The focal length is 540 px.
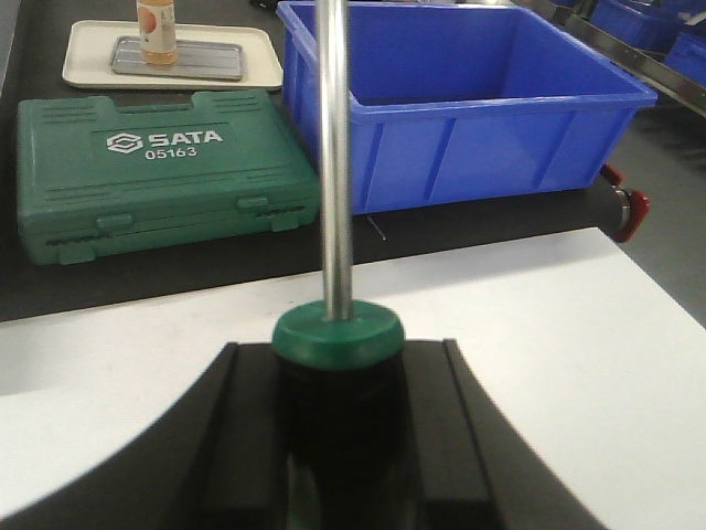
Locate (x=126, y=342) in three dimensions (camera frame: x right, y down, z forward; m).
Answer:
(-0.236, 0.114, 0.601)

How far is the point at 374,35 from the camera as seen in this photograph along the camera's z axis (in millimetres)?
939

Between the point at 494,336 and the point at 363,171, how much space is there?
26.7 cm

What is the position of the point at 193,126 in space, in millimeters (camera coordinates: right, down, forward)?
(-199, -151, 737)

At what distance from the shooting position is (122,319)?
62.3 centimetres

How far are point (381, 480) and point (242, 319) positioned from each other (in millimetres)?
559

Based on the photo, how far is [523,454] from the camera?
0.077 meters

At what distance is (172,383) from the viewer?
571 mm

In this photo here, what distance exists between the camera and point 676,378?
0.675 metres

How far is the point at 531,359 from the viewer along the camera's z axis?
66.5 centimetres

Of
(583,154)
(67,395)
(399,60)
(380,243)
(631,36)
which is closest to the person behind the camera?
(67,395)

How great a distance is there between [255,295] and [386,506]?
0.588 metres

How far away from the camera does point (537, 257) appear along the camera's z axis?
81.2 cm

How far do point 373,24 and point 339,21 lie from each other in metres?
0.881

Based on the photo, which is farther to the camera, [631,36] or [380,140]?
[631,36]

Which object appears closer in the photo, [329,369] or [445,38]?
[329,369]

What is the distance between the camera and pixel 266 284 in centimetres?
69.5

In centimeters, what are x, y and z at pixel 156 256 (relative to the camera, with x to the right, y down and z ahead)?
(-22.2, 2.1, 65.7)

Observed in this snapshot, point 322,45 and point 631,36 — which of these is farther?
point 631,36

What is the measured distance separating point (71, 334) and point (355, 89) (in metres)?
0.624

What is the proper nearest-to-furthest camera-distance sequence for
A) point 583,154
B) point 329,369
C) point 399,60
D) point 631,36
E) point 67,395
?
point 329,369, point 67,395, point 583,154, point 399,60, point 631,36

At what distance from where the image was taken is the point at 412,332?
26.37 inches

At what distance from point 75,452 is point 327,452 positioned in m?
0.493
